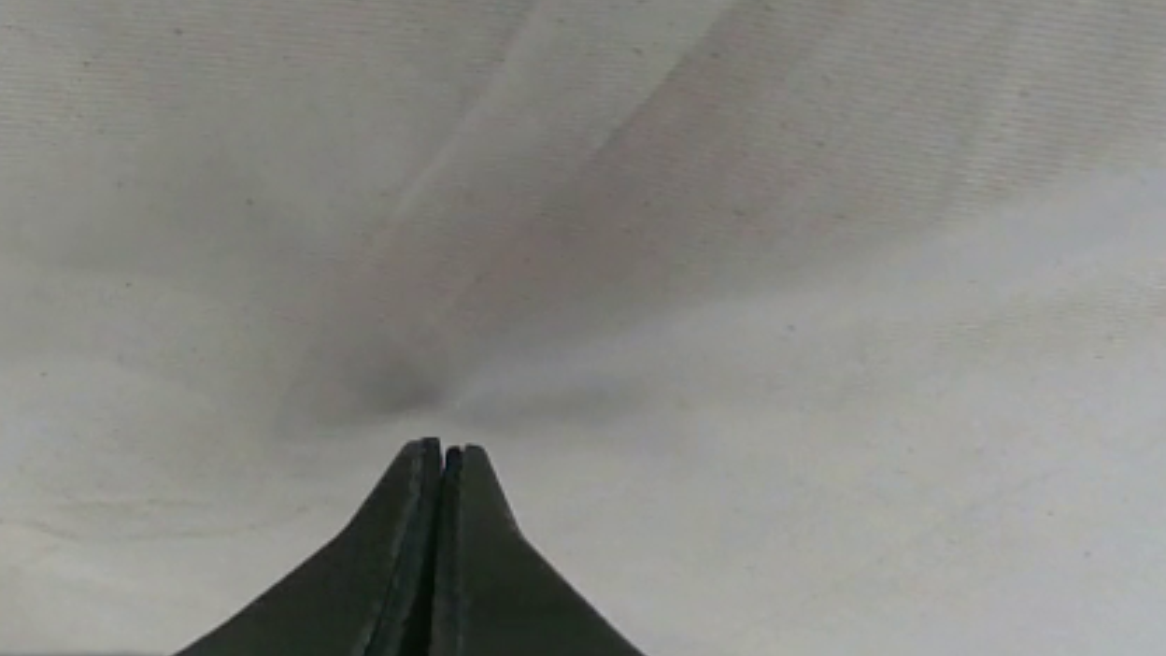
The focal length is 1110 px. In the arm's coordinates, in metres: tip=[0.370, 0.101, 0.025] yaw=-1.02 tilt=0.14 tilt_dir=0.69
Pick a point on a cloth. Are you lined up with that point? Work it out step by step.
Cloth: pixel (791, 99)
Spot straight below the gripper: (457, 416)
Offset right in the picture ≈ 0.037 m
Offset up in the picture ≈ 0.053 m
Picture right, in the arm's axes = (cos(yaw), sin(yaw)) = (cos(-1.02), sin(-1.02)) = (0.523, -0.852)
Picture up, in the arm's axes = (-sin(yaw), cos(yaw)) = (0.852, 0.523)
Move = offset right × picture right + offset up × picture up = 0.037 × (0.523, -0.852) + 0.053 × (0.852, 0.523) = (0.065, -0.004) m
New position = tip + move = (0.370, 0.101) + (0.065, -0.004) = (0.435, 0.097) m
Length of the move = √(0.065² + (-0.004)²) = 0.065 m
Lined up (within 0.02 m)? 0.065 ≥ 0.02, so no
